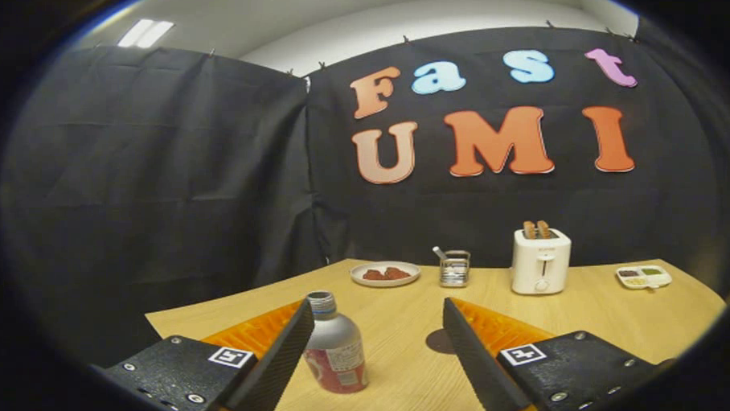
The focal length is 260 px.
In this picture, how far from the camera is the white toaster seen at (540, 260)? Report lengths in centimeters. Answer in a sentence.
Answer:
Looking through the camera, the white toaster seen at (540, 260) is about 47.8 centimeters away.
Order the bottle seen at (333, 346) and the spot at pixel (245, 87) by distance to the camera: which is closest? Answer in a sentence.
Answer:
Weighing the bottle seen at (333, 346) against the spot at pixel (245, 87) for camera distance, the nearer is the bottle seen at (333, 346).
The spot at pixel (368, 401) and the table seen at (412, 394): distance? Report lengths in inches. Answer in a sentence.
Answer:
The spot at pixel (368, 401) and the table seen at (412, 394) are 2.3 inches apart.
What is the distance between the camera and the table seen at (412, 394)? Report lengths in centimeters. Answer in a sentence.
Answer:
The table seen at (412, 394) is at a depth of 25.5 centimeters.
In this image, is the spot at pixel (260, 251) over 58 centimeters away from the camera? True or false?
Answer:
True.
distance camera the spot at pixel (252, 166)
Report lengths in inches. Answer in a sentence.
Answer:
From the viewpoint of this photo, the spot at pixel (252, 166) is 46.6 inches away.
